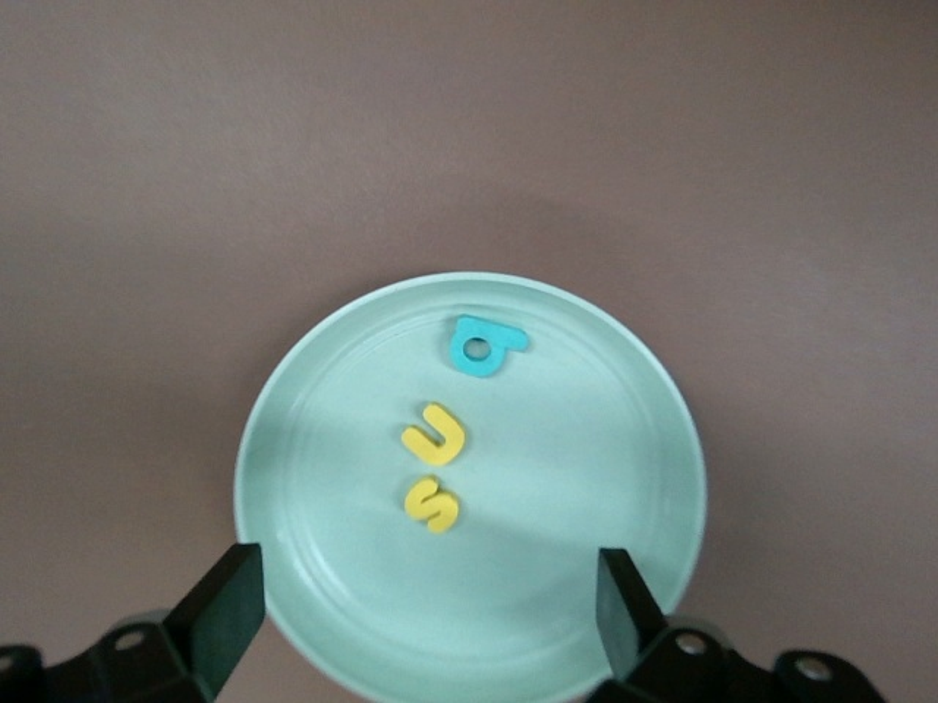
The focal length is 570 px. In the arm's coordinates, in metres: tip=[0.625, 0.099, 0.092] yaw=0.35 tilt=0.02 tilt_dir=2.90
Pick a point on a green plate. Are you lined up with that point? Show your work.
Green plate: at (578, 462)
Going straight down, the gripper lands at: (449, 465)
Error right in the picture ≈ 0.058 m
Error up in the picture ≈ 0.001 m
Picture right, in the arm's axes = (cos(yaw), sin(yaw)) = (cos(0.35), sin(0.35)) = (0.939, 0.343)
Picture up, in the arm's axes = (-sin(yaw), cos(yaw)) = (-0.343, 0.939)
Move = error right × picture right + error up × picture up = 0.058 × (0.939, 0.343) + 0.001 × (-0.343, 0.939) = (0.054, 0.021) m
New position = tip + move = (0.625, 0.099) + (0.054, 0.021) = (0.679, 0.120) m
Distance to move = √(0.054² + 0.021²) = 0.058 m
Lined up (within 0.02 m)? 0.058 ≥ 0.02, so no
